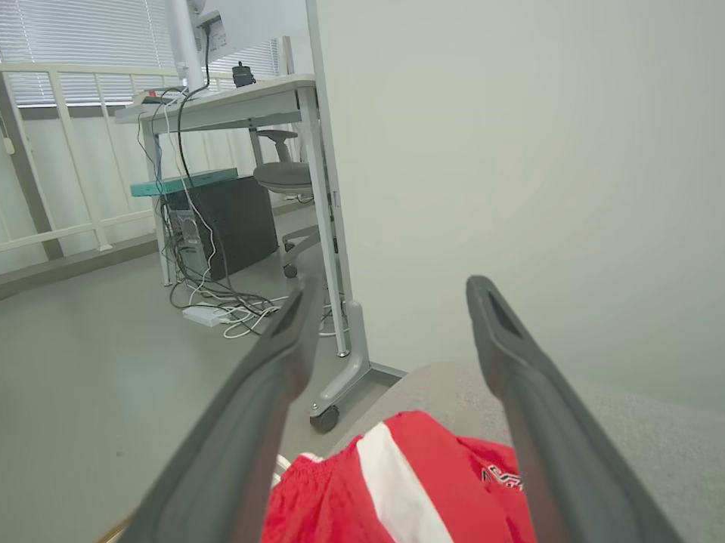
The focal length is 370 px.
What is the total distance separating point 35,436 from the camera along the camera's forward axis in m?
1.03

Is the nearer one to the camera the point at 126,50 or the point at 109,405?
the point at 109,405

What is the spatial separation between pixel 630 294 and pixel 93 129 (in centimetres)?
281.7

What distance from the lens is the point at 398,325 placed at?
86.6 centimetres

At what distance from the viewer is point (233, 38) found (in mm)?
1059

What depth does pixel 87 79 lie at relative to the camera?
218.5 cm

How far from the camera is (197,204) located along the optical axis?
1688 mm

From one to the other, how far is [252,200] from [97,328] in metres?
0.84

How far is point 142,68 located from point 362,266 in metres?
2.34

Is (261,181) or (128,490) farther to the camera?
(261,181)

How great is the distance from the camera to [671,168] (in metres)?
0.45

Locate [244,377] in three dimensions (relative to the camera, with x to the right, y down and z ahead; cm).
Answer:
(-2.2, 2.0, 7.5)

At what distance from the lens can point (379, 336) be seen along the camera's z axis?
3.026 ft

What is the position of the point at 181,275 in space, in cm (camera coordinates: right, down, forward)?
(-87.8, 1.8, 191.3)

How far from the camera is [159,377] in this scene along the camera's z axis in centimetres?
119.5

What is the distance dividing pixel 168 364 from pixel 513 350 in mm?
1382

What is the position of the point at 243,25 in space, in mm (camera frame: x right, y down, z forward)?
(-324, -672, 1017)

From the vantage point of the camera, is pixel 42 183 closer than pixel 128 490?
No

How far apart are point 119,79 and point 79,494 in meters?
2.33

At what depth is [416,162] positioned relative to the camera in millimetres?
688

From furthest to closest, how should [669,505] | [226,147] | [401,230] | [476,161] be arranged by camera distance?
[226,147] → [401,230] → [476,161] → [669,505]

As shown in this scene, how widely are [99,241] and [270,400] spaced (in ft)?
9.37

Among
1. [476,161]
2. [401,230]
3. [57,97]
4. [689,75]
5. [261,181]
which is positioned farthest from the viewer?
[57,97]
